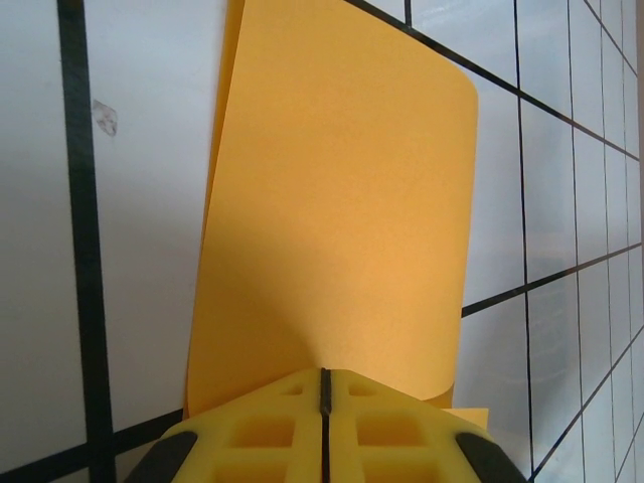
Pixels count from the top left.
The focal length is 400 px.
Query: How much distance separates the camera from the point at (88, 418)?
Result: 65 mm
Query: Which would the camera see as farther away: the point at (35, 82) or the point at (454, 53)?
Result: the point at (454, 53)
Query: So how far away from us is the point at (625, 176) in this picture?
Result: 409 mm
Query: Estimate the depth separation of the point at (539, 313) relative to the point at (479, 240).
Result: 52 mm
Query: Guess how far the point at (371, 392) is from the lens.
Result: 78 mm
